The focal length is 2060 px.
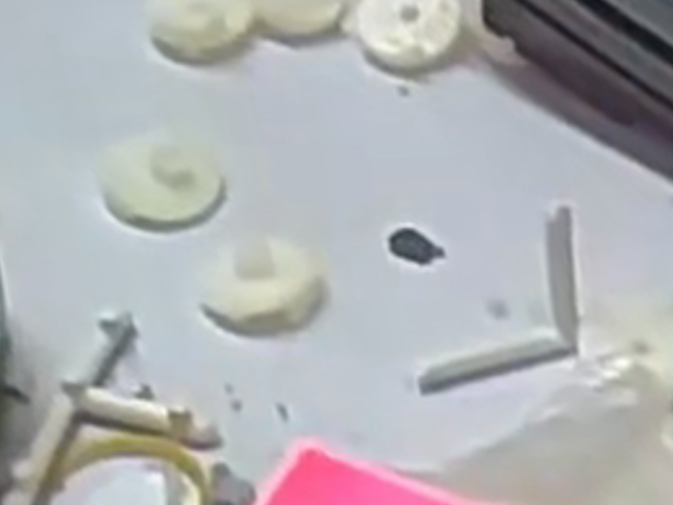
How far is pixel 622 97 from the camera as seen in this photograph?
418 millimetres

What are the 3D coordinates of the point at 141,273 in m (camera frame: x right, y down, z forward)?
(-0.037, 0.004, 0.397)

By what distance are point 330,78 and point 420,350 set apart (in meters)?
0.09

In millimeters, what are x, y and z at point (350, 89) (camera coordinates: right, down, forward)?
(3, -35, 444)

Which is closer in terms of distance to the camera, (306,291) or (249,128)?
(306,291)

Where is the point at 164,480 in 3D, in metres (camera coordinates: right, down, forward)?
(-0.030, 0.040, 0.359)

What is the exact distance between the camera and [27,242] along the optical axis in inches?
15.91

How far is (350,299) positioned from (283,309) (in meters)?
0.01

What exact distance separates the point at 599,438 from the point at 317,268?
0.240 ft

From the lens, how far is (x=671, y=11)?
400 millimetres

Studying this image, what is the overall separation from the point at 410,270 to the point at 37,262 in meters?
0.07

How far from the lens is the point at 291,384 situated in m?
0.38

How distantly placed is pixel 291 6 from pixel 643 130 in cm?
8.7

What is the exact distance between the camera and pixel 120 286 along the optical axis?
39.6 centimetres

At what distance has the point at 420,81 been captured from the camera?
1.449ft

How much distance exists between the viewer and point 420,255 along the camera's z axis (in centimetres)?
40.3

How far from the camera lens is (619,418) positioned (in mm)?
352

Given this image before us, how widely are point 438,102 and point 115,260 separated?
81 mm

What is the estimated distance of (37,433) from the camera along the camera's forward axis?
37.1 centimetres
